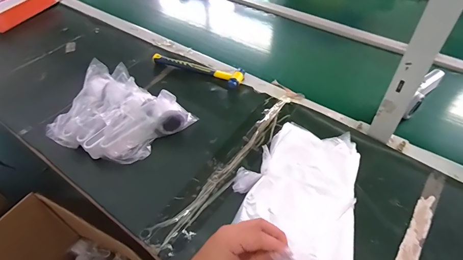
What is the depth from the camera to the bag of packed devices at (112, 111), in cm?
61.4
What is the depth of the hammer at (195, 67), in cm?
74.9
